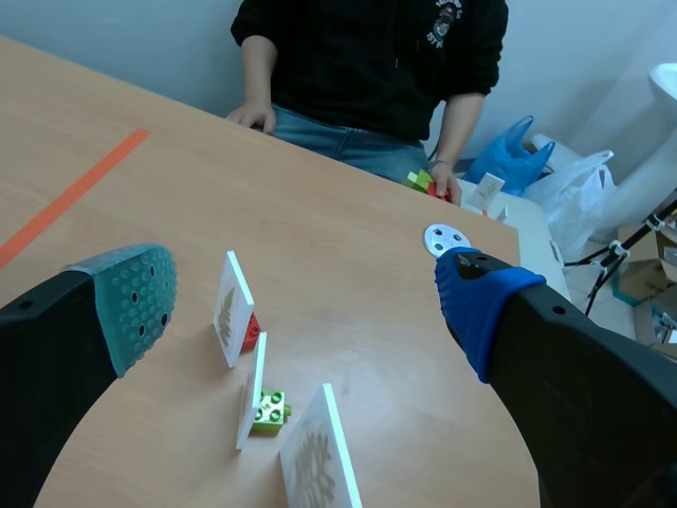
The spot at column 56, row 365 nearer to the lens than the spot at column 182, row 416?
Options: Yes | No
Answer: Yes
Do you think the spot at column 37, row 269 or the spot at column 610, row 25 is closer to the camera?
Options: the spot at column 610, row 25 | the spot at column 37, row 269
Answer: the spot at column 37, row 269
What's the length of the vector from the spot at column 562, row 230 to the spot at column 229, row 364?
Options: 869.2 cm | 523.6 cm | 190.0 cm | 315.4 cm
Answer: 190.0 cm
Roughly how far is the spot at column 37, row 269 from the spot at column 622, row 70 in the actual scene?
Options: 254.1 cm | 512.8 cm
Answer: 254.1 cm
Depth-wise, which is further back, the spot at column 622, row 70 or the spot at column 229, row 364?
Options: the spot at column 229, row 364 | the spot at column 622, row 70
Answer: the spot at column 622, row 70
How far away from the viewer does the spot at column 562, row 230 sit?
Options: 192.5 cm | 100.4 cm
Answer: 192.5 cm
